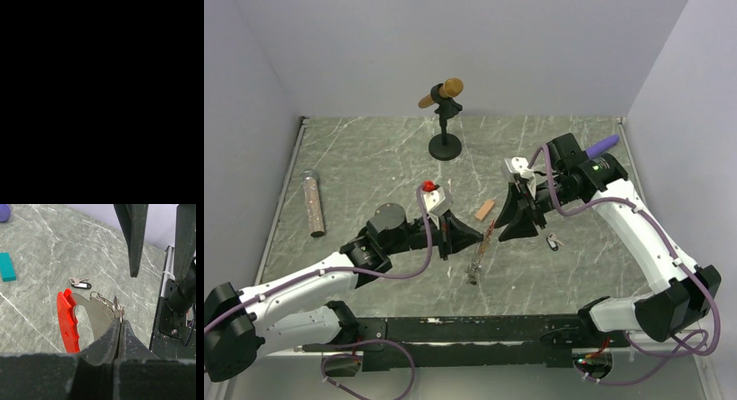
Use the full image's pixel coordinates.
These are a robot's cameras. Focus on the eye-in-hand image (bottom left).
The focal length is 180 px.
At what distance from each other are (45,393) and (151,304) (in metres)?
0.47

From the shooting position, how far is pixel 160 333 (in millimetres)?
430

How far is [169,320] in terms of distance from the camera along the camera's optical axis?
0.45 metres

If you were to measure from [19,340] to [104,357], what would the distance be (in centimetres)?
32.3

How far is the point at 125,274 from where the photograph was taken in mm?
522

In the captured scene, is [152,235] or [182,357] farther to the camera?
[152,235]

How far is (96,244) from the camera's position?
570 mm

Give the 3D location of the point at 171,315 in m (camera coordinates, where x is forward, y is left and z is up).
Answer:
(0.459, -0.192, -0.036)

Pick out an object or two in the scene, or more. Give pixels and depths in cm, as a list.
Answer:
- keys (80, 284): 46.5 cm
- tabletop (34, 249): 50.2 cm

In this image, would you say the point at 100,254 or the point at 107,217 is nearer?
the point at 100,254

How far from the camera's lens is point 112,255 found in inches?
22.03

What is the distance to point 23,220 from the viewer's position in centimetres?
55.6

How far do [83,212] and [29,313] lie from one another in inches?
17.98

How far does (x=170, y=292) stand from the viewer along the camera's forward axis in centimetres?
50.8

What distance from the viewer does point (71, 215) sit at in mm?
628

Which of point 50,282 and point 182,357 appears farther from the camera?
point 50,282

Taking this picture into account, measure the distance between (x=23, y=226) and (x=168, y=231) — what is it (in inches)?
18.24

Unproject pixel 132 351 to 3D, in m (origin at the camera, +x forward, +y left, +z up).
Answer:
(0.081, -0.016, -0.022)
